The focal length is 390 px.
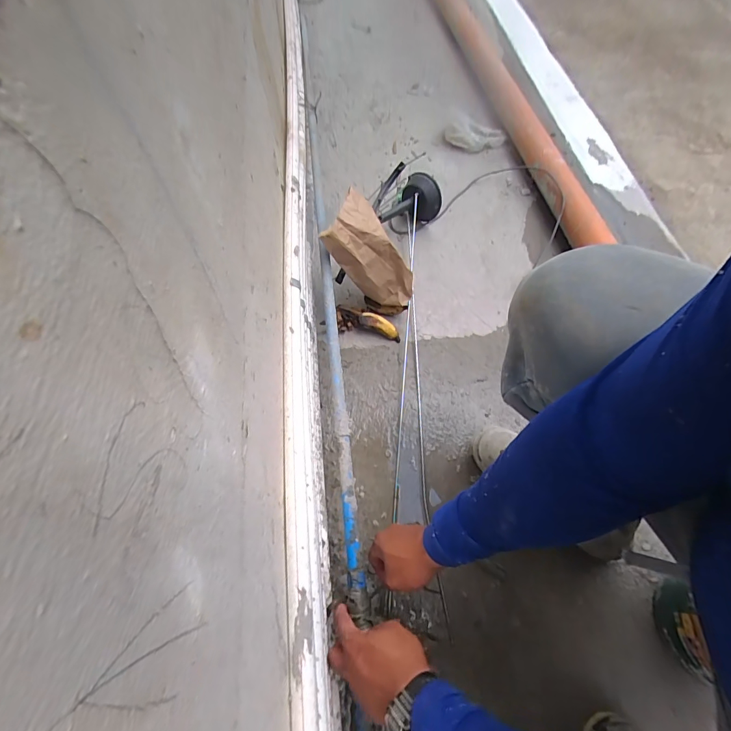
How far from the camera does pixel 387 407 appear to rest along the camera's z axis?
77.6 cm

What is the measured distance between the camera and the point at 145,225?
0.160m

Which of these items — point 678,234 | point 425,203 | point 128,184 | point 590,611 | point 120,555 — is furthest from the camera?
point 678,234

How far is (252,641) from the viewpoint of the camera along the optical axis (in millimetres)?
290

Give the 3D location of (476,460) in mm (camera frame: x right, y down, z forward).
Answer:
(202, 172, 700)

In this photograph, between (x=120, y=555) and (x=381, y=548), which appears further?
(x=381, y=548)

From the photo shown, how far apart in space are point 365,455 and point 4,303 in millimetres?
682

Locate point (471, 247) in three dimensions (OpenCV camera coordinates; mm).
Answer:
(268, -298, 974)

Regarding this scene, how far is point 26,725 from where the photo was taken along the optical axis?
0.085 meters

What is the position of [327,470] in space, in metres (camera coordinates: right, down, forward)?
(-0.071, 0.197, 0.723)

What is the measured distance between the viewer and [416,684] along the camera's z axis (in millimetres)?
391

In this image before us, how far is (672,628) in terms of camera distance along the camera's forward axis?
0.571m

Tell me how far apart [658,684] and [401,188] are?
102.0cm

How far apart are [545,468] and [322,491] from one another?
1.308ft

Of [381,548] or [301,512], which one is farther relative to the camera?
[381,548]

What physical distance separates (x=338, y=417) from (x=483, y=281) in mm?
545

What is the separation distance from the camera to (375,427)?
0.763 m

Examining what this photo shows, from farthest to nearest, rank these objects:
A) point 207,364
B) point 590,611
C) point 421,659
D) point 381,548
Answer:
point 590,611, point 381,548, point 421,659, point 207,364

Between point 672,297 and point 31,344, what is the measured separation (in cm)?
43.1

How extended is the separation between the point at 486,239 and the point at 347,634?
0.897 m

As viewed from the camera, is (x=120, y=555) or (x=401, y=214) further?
(x=401, y=214)

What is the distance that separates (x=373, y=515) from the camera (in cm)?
68.6

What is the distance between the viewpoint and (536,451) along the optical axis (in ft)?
1.193
